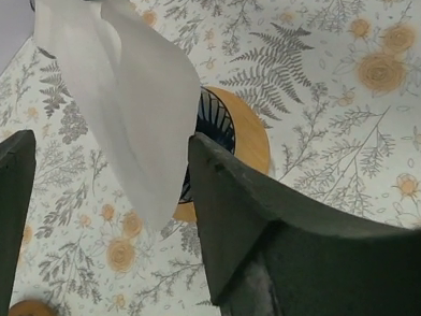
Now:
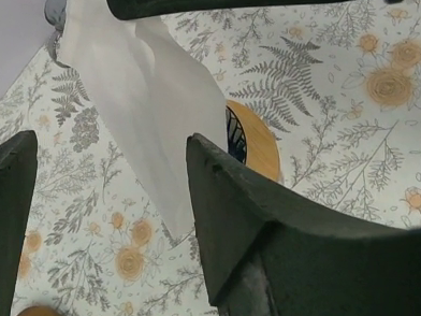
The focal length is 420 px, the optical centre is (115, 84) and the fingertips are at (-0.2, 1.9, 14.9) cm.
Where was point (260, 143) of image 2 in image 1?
[249, 132]
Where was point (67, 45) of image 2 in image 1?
[40, 31]
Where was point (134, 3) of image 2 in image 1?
out of view
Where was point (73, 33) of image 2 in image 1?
[44, 18]
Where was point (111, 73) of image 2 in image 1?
[81, 59]
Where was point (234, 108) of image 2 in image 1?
[223, 96]
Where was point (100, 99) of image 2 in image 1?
[74, 86]
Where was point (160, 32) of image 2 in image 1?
[129, 14]
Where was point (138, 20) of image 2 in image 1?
[103, 0]
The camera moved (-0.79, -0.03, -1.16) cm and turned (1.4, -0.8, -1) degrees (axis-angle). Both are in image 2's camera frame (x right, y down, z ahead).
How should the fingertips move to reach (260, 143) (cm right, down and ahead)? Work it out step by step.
Same point in image 1: (249, 132)
Lens distortion: small
Without the rotation = (249, 132) rotated by (-1.4, 0.8, 1) degrees = (255, 145)
Parallax in x = 255 - 260 = -5 px, too small to triangulate
Depth ≈ 34.5 cm
Right of the camera = (x - centre x) * depth / focal length = (260 - 115) * 34.5 / 420 = 11.9 cm
Down from the camera = (y - centre y) * depth / focal length = (143 - 84) * 34.5 / 420 = 4.8 cm
From the fingertips = (right, down, depth) - fingertips = (11.9, 4.8, 34.5) - (-0.2, 1.9, 14.9) = (12.1, 2.9, 19.6) cm
Between the fingers? no
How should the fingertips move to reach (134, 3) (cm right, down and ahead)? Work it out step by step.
Same point in image 1: out of view, so can't triangulate
Depth ≈ 13.0 cm
Right of the camera = (x - centre x) * depth / focal length = (134 - 115) * 13.0 / 420 = 0.6 cm
Down from the camera = (y - centre y) * depth / focal length = (3 - 84) * 13.0 / 420 = -2.5 cm
From the fingertips = (right, down, depth) - fingertips = (0.6, -2.5, 13.0) - (-0.2, 1.9, 14.9) = (0.8, -4.4, -1.9) cm
Between the fingers? no
